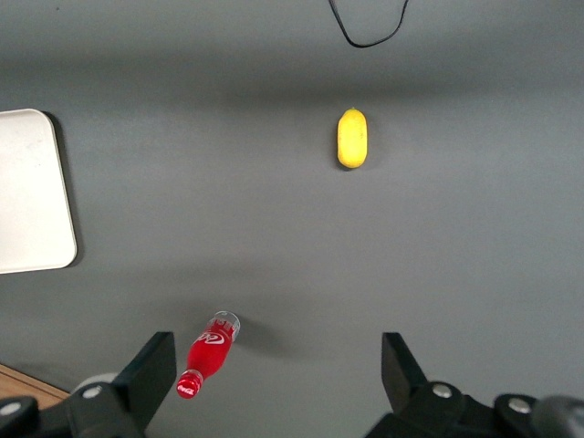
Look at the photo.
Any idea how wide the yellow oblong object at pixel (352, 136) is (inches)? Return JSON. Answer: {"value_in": 1.6}
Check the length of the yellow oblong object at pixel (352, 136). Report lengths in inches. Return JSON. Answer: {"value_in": 3.5}
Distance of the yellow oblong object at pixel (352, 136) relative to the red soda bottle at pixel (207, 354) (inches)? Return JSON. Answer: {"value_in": 14.0}
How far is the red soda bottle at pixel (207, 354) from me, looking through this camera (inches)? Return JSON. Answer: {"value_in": 19.0}
